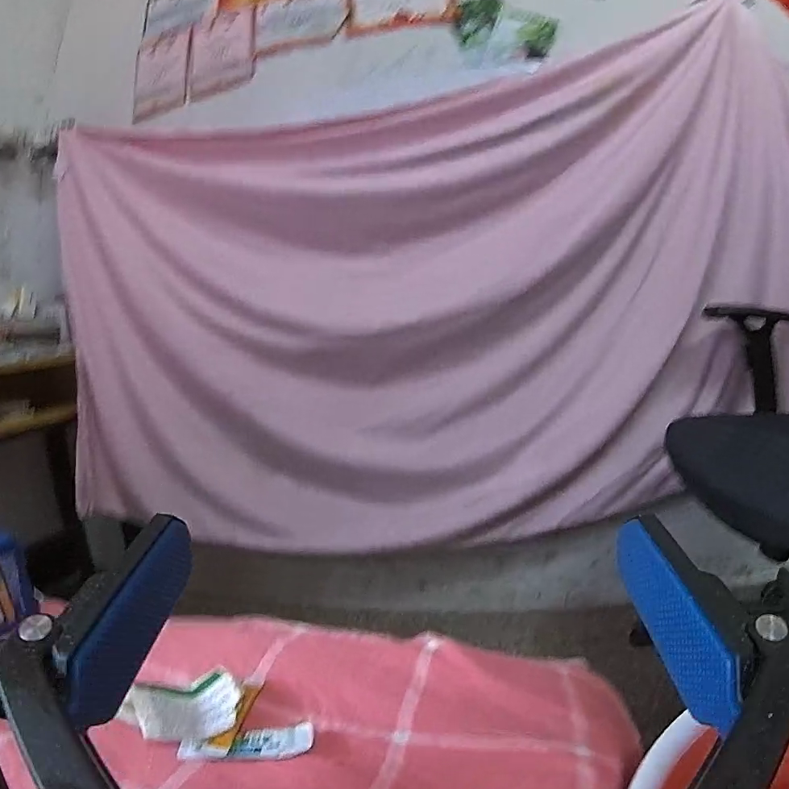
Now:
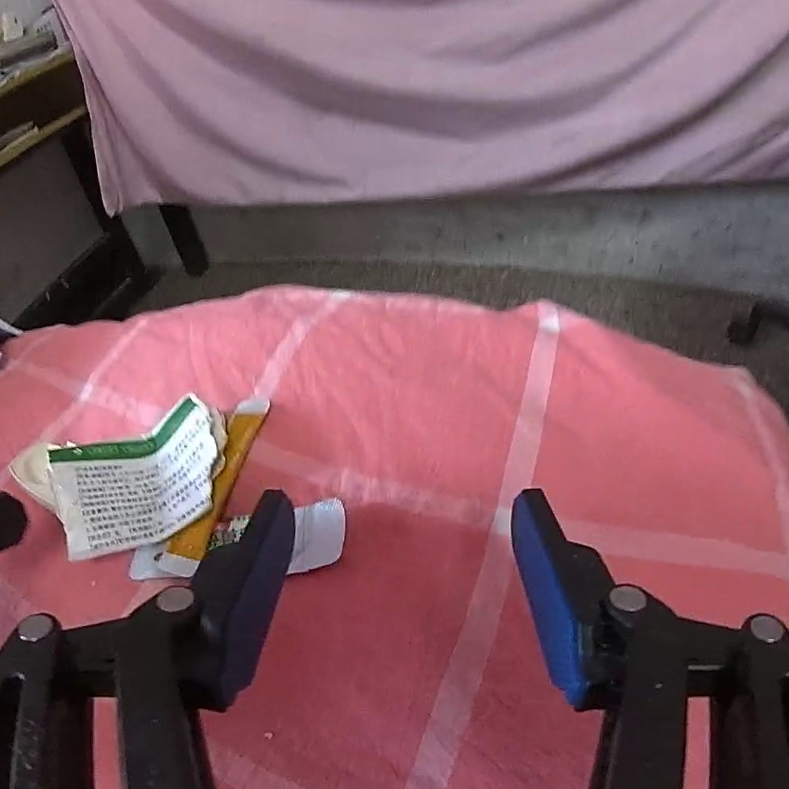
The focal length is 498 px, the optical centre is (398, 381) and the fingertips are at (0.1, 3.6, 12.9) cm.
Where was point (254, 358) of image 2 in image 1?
[251, 656]
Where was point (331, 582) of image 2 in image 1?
[303, 761]
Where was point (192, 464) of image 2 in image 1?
[221, 703]
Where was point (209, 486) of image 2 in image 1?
[234, 715]
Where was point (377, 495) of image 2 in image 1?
[328, 727]
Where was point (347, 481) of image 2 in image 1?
[311, 720]
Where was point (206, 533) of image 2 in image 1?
[232, 737]
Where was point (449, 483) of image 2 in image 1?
[367, 721]
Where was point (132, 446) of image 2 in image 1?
[180, 691]
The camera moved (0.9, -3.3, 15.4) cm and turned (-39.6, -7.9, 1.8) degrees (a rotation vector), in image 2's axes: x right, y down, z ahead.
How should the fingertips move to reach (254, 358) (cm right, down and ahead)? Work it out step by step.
Match in image 1: (251, 656)
Lens distortion: too large to triangulate
Estimated depth ≈ 20.8 cm
Right of the camera ≈ -6.2 cm
Down from the camera ≈ -1.0 cm
From the fingertips = (right, down, depth) - fingertips = (-6.2, -1.0, 20.8) - (0.1, 3.6, 12.9) = (-6.3, -4.6, 7.9) cm
Between the fingers? no
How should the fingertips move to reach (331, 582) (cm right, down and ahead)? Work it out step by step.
Match in image 1: (303, 761)
Lens distortion: too large to triangulate
Estimated depth ≈ 13.4 cm
Right of the camera ≈ -1.9 cm
Down from the camera ≈ 5.8 cm
From the fingertips = (right, down, depth) - fingertips = (-1.9, 5.8, 13.4) - (0.1, 3.6, 12.9) = (-2.0, 2.2, 0.5) cm
Between the fingers? no
